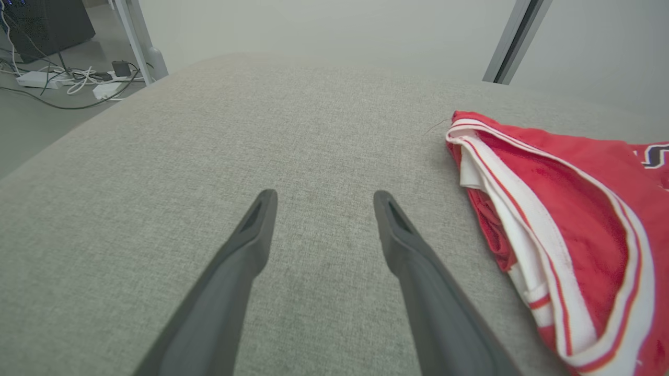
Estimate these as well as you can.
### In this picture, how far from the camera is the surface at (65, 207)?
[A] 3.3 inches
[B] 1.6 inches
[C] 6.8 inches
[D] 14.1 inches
C

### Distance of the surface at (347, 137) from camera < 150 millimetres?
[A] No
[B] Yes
A

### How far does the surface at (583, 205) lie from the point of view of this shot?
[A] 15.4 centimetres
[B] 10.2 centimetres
A

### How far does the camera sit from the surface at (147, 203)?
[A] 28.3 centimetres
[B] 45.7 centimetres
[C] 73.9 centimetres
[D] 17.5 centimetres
D

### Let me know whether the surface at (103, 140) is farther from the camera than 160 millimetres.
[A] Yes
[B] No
A

